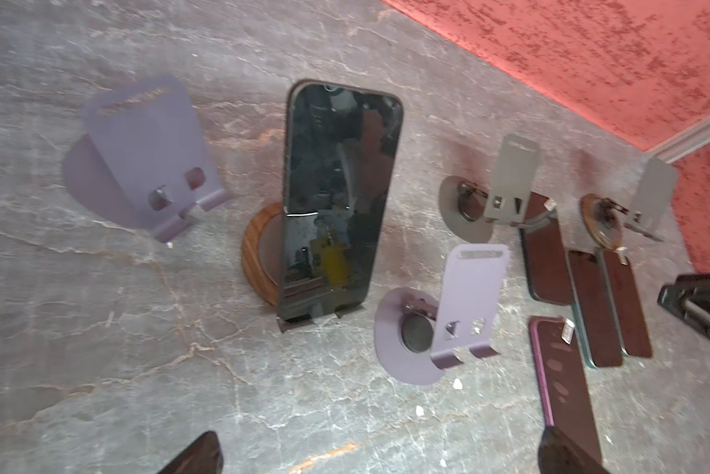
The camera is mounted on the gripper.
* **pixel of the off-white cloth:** Can't see any off-white cloth
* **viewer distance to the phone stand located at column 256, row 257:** 9.8 in
